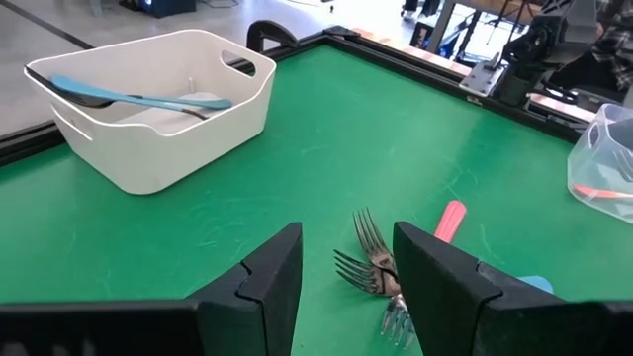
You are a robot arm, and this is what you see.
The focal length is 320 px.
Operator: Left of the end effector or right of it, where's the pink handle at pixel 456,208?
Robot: right
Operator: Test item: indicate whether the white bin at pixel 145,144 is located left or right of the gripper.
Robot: left
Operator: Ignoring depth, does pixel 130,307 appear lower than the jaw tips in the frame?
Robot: yes
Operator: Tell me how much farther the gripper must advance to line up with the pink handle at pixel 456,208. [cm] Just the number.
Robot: 21
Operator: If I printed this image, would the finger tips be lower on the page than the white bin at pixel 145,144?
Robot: yes
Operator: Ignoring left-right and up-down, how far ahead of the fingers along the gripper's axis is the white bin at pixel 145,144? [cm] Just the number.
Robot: 15
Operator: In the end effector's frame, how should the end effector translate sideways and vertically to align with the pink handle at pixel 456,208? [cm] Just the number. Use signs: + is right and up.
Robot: [13, -8]
